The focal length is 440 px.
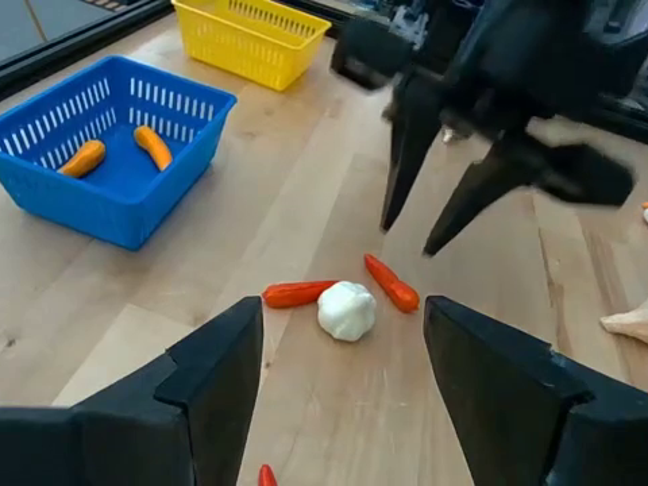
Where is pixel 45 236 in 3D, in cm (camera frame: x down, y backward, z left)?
(-0.4, -27.4, 18.1)

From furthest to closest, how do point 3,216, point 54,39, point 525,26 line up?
point 54,39, point 3,216, point 525,26

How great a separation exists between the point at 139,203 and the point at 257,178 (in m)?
0.14

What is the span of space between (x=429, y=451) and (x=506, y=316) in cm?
13.1

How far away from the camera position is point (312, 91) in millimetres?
509

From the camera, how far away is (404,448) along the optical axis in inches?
9.34

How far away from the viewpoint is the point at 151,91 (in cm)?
35.2

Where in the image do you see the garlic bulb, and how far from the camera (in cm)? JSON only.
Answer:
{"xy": [344, 309], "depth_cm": 26.5}

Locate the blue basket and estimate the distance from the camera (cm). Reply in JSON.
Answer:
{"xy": [107, 149], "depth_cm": 34.5}

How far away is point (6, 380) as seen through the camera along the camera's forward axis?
20.8 cm

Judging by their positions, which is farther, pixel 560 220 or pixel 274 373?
pixel 560 220

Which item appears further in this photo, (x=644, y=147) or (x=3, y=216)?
(x=644, y=147)

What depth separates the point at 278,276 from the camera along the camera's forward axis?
30.1cm

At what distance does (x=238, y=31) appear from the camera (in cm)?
45.1

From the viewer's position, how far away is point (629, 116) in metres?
0.65

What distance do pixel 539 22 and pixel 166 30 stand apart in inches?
18.37

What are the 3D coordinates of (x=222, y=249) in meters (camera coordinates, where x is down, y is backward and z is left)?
(0.004, -0.306, 0.072)

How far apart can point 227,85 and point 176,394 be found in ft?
1.52

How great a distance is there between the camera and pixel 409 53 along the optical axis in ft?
0.80
